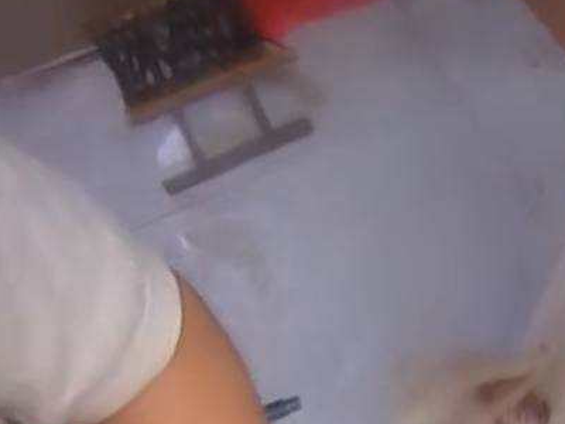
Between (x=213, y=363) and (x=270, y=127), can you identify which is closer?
(x=213, y=363)

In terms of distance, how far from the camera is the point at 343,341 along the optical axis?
1.410m

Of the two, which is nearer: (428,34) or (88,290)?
(88,290)

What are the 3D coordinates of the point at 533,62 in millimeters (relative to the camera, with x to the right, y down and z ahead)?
(442, -262, 1505)

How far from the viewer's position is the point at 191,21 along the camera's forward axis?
4.321 feet

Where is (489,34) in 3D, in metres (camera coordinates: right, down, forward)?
(0.369, -0.316, 1.526)

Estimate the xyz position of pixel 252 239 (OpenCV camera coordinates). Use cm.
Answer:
(-4.7, 4.3, 142.2)

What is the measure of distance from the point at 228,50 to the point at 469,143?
1.509ft

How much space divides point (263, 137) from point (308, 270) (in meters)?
0.236

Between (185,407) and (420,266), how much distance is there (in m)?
1.104

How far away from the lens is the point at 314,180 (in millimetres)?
1505

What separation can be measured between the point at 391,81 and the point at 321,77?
0.125m

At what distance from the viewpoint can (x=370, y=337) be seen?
1416mm

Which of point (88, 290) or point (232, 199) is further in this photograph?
point (232, 199)

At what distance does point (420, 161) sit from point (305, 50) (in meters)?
0.286

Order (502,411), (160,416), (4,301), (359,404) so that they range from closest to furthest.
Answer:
1. (4,301)
2. (160,416)
3. (502,411)
4. (359,404)

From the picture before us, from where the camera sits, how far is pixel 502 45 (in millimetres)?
1518

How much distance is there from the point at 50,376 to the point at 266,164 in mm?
1180

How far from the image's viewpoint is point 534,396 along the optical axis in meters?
0.546

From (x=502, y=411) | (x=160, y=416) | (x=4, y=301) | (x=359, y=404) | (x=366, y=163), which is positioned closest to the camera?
(x=4, y=301)

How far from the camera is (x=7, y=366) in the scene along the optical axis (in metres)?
0.313

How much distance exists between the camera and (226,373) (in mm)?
388

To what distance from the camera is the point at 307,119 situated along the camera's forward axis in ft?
4.918
